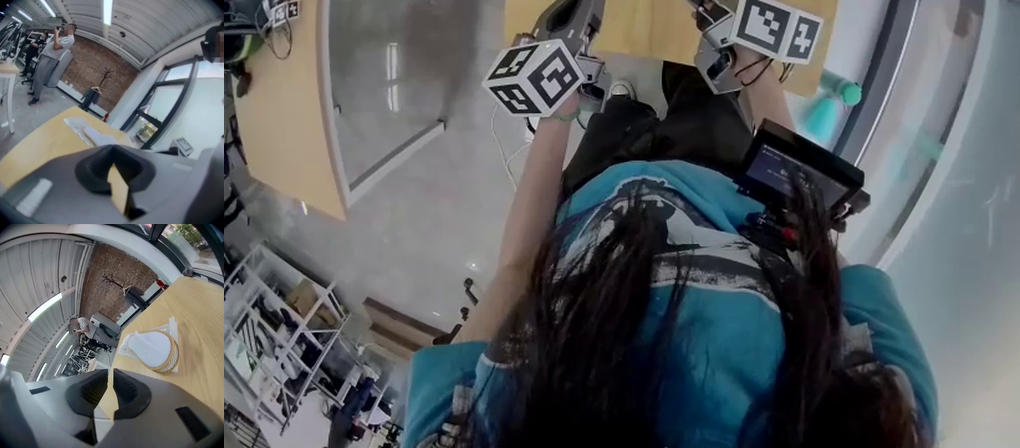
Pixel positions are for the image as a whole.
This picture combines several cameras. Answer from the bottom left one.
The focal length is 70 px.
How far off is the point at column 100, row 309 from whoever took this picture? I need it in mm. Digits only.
3203
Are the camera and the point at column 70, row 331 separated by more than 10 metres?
no
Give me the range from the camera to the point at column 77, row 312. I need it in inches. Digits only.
136.4
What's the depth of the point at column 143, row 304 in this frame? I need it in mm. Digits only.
2077
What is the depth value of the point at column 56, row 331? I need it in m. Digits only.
2.994
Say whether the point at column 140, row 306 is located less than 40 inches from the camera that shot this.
no
